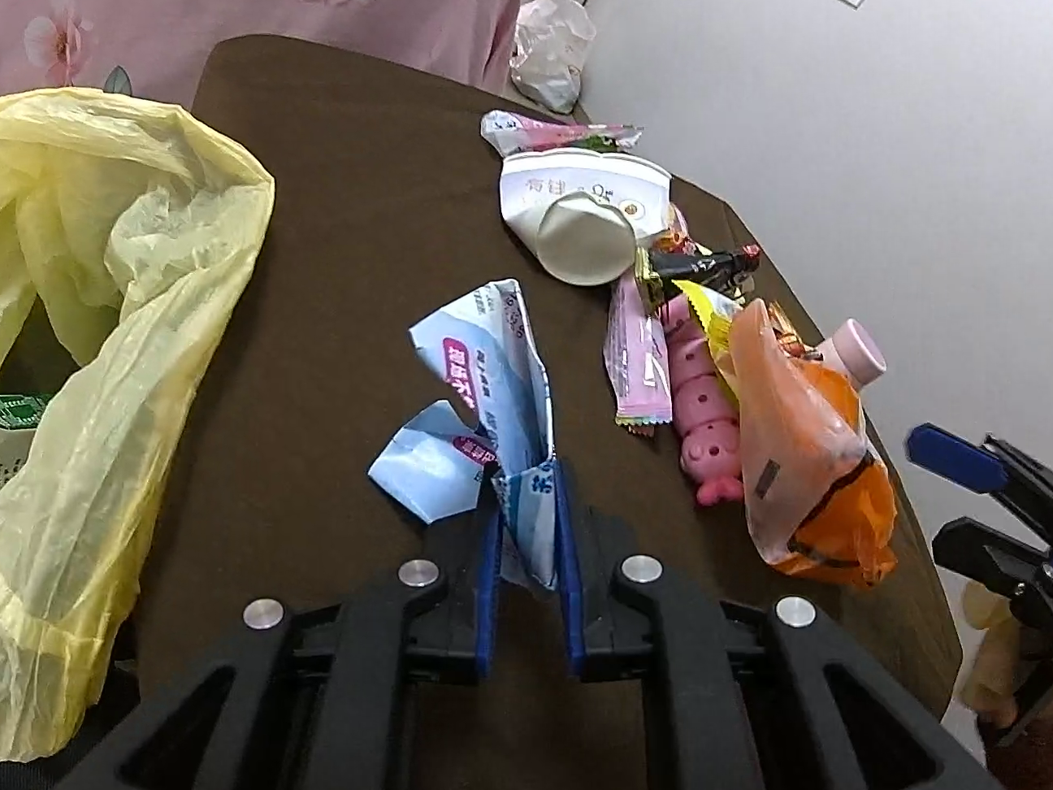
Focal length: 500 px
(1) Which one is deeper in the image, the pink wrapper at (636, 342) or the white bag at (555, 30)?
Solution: the white bag
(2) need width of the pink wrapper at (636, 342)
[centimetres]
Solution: around 3 centimetres
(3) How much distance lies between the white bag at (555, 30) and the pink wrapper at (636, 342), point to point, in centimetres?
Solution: around 177 centimetres
